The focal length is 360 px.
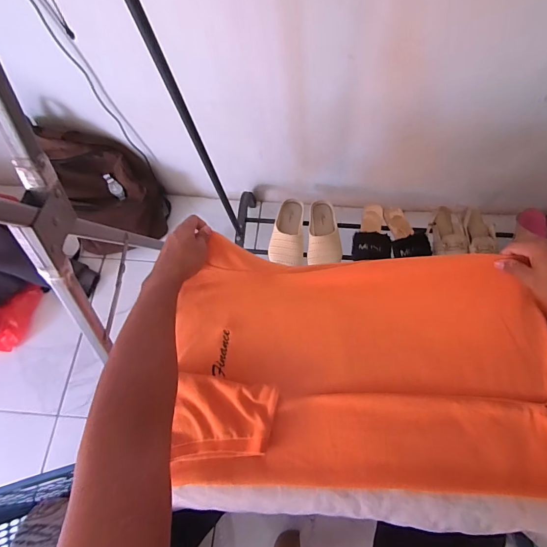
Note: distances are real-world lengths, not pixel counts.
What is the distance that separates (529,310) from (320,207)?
0.709 meters

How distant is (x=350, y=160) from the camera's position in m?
1.091

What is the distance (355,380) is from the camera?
0.524 meters

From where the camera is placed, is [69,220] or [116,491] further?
[69,220]

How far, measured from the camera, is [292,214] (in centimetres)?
112.3

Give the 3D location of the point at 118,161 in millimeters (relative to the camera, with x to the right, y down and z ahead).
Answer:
(-466, -341, 1174)

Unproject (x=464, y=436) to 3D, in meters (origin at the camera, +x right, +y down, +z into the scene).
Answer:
(0.275, 0.235, 0.475)

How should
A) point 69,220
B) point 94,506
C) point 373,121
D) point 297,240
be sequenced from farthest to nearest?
point 297,240
point 373,121
point 69,220
point 94,506

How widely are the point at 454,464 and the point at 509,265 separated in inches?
11.77

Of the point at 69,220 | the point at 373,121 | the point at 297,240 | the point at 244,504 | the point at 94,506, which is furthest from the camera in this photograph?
the point at 297,240

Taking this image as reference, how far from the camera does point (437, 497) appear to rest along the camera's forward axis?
17.91 inches

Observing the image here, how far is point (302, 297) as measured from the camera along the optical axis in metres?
0.594

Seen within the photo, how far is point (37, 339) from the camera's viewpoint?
1.219 metres

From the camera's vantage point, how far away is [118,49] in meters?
0.909

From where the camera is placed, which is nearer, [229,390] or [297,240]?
[229,390]

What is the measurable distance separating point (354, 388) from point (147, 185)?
3.249ft

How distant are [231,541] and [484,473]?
1.043 m

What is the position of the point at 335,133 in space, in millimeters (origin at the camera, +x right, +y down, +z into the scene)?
(177, -385, 985)

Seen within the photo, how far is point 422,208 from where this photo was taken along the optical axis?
1216mm

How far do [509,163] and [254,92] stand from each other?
792 millimetres

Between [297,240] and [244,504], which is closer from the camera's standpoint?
[244,504]

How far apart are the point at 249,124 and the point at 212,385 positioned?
2.352 ft

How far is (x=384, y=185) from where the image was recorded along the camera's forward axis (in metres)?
1.187
